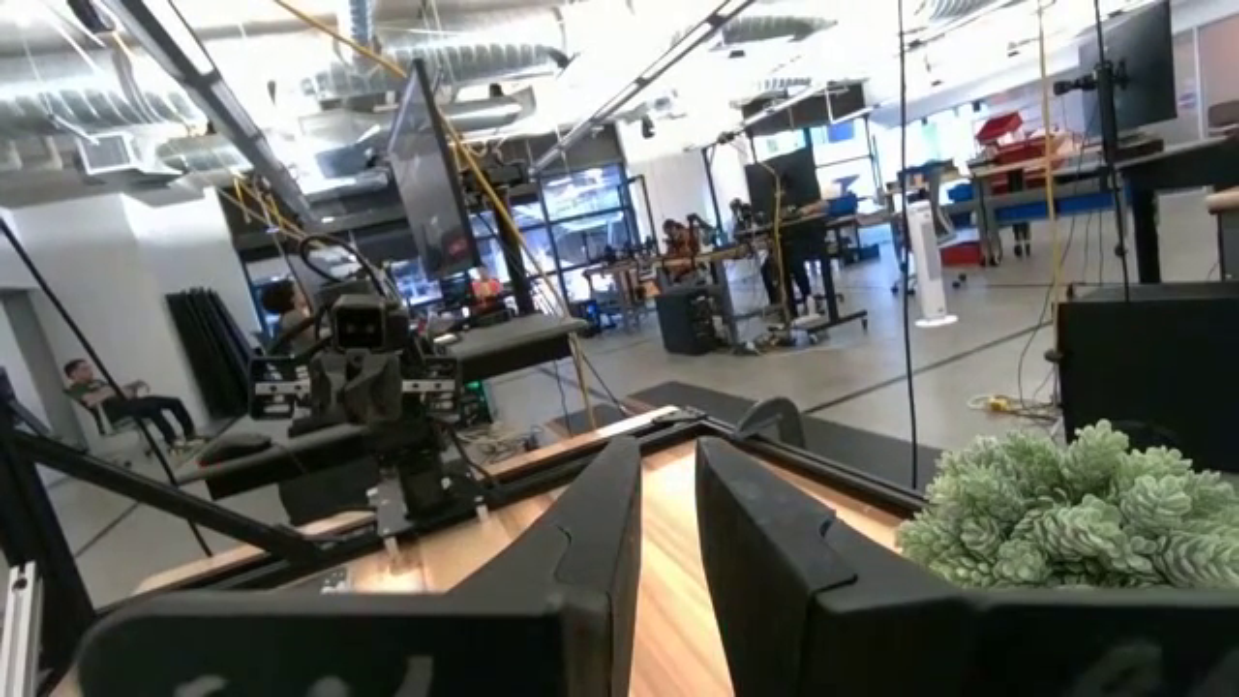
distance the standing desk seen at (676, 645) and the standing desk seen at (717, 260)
Around 4.787 m.
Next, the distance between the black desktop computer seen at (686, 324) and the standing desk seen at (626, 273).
Around 0.873 m.
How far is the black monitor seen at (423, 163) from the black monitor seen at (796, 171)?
Around 3.652 m.
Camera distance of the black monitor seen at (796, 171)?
Around 4.361 m.
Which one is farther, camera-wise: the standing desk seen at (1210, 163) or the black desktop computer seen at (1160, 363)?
The standing desk.
